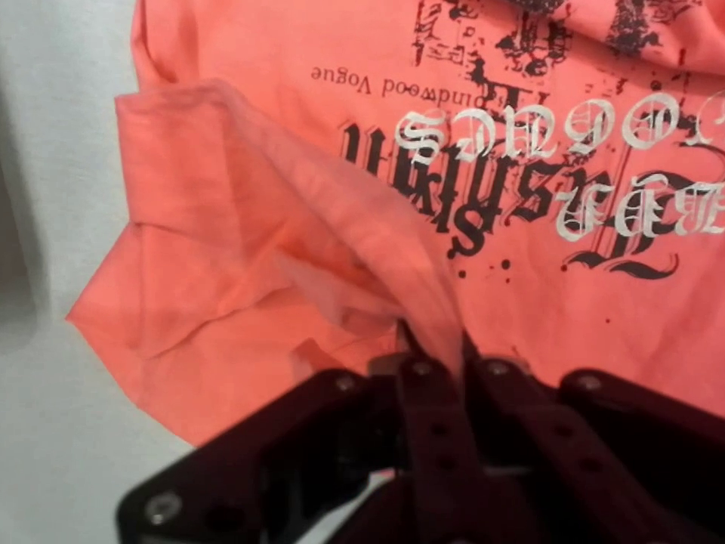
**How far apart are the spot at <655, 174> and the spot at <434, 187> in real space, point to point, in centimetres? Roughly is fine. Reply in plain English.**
Taking depth into account, the spot at <655, 174> and the spot at <434, 187> are 11cm apart.

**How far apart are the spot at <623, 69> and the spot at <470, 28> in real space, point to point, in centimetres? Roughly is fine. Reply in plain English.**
Taking depth into account, the spot at <623, 69> and the spot at <470, 28> are 7cm apart.

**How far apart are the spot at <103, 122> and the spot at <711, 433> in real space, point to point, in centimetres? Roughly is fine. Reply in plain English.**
Taking depth into account, the spot at <103, 122> and the spot at <711, 433> are 31cm apart.

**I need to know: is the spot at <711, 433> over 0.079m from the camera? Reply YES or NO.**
YES

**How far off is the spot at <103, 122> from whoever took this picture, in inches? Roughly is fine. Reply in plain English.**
Looking through the camera, the spot at <103, 122> is about 12in away.

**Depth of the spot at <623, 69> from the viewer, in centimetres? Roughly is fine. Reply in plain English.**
The spot at <623, 69> sits 27cm from the camera.

